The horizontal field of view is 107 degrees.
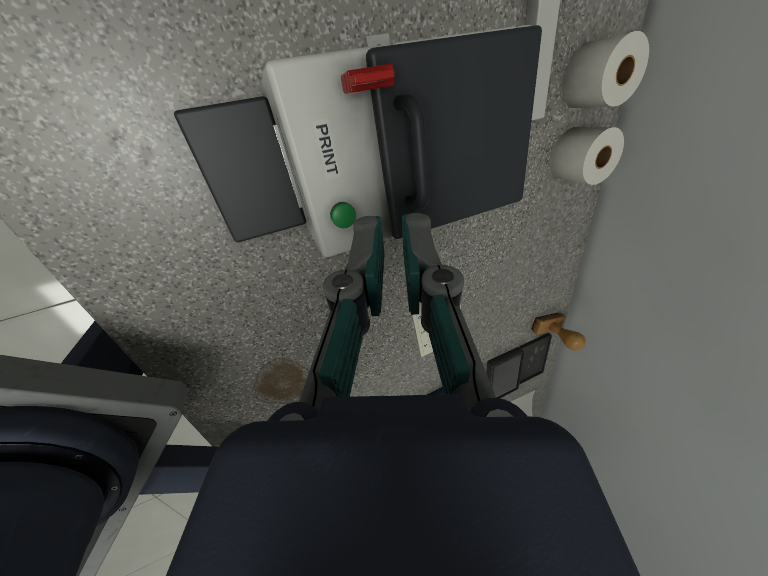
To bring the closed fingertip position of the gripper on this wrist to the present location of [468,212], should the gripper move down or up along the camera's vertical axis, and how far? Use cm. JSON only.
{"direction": "up", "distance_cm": 4.4}

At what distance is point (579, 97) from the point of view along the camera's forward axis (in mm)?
307

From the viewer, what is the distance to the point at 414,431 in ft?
0.17

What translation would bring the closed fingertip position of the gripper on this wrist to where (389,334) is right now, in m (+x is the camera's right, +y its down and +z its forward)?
(0.003, 0.081, 0.260)

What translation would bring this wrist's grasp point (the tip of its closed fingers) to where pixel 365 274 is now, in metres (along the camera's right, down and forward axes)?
(-0.011, 0.012, -0.028)

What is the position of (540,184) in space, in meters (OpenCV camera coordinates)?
(0.203, -0.134, 0.370)

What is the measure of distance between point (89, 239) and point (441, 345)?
0.29m

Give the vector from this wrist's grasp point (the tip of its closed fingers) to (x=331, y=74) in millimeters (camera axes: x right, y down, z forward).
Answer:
(-34, -106, 28)

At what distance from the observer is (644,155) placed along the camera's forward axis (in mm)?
357

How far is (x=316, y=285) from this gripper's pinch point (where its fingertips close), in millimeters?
200

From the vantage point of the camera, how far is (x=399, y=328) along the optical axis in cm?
39.7

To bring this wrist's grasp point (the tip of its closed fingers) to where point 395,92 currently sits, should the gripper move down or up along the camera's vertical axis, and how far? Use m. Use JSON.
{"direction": "up", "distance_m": 0.100}

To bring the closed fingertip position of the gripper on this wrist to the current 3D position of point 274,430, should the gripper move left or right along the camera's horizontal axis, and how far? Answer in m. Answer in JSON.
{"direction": "left", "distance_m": 0.026}

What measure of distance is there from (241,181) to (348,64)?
0.375 feet

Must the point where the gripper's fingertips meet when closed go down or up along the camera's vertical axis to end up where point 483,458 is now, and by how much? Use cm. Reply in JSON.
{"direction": "down", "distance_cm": 4.6}

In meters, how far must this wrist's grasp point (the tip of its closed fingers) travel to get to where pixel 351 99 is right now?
0.11

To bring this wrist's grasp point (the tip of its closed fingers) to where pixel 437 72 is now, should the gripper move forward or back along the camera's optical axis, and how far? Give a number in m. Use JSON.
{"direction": "forward", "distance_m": 0.038}

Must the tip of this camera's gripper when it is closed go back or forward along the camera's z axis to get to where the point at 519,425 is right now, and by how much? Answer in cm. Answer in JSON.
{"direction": "back", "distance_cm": 8.2}

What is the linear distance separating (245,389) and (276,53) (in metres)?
0.34

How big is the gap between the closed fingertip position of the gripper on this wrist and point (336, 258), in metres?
0.19
